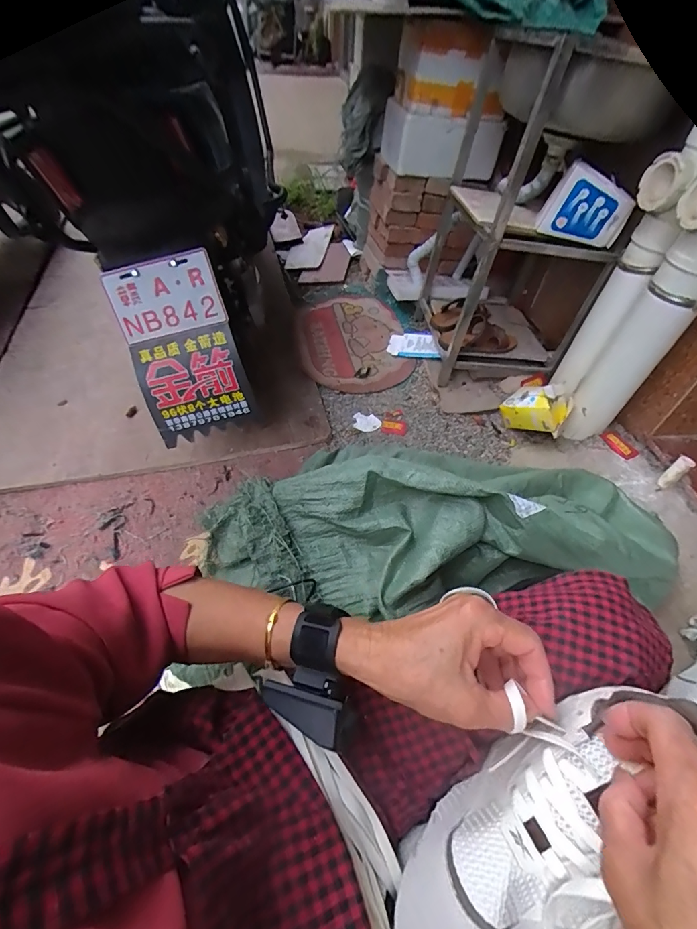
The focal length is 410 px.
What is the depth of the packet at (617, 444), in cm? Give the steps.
Edge pixels: (603, 432), (633, 458)
Physical size: about 10.1 cm
Size in the image = sqrt((633 - 603)^2 + (458 - 432)^2) = 40 px
Distance = focal length * physical size / size in the image = 410 * 10.1 / 40 = 103.5 cm
